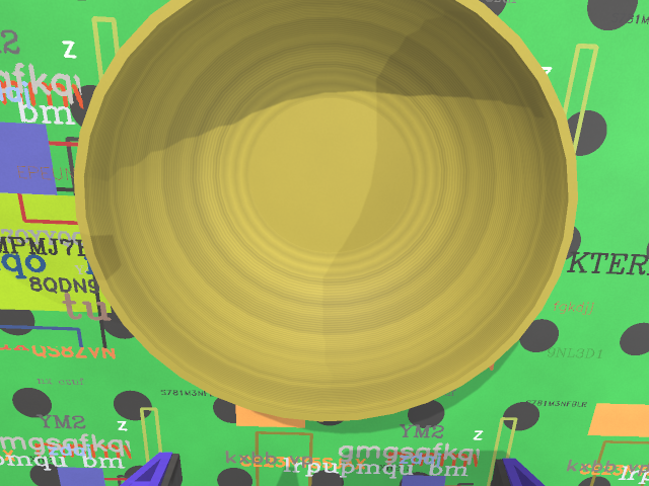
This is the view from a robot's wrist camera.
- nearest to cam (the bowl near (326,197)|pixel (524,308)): Pixel (524,308).
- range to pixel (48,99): 0.224 m.
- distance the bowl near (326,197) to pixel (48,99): 0.111 m.
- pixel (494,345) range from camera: 0.206 m.
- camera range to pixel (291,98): 0.217 m.
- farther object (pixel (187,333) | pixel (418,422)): Pixel (418,422).
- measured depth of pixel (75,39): 0.215 m.
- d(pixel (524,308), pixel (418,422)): 0.111 m.
